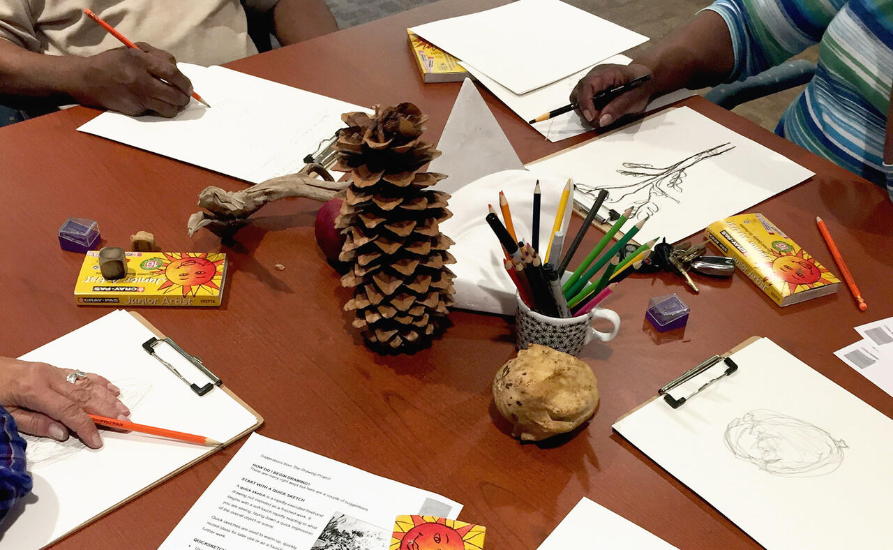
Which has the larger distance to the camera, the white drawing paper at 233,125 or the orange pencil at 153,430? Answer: white drawing paper
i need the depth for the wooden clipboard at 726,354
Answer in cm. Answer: 107.3
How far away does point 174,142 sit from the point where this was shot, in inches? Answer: 53.0
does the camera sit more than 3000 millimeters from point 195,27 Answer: No
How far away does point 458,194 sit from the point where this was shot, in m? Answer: 1.179
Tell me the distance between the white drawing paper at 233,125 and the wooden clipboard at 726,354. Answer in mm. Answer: 748
